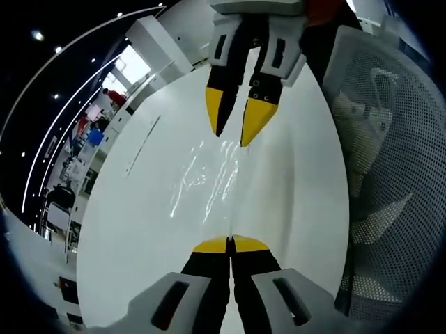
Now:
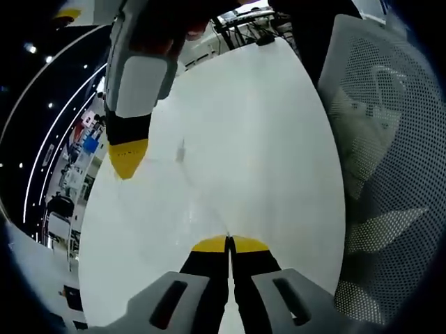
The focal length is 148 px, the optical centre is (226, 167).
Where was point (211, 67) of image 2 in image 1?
hidden
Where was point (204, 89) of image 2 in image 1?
hidden
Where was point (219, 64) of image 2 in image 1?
hidden
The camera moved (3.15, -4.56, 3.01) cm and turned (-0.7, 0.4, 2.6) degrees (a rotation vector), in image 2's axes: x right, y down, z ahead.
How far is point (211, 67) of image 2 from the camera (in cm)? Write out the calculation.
Match in image 1: hidden, so can't triangulate
Depth ≈ 54.0 cm
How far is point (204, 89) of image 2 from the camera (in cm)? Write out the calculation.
Match in image 1: hidden, so can't triangulate
Depth ≈ 42.5 cm
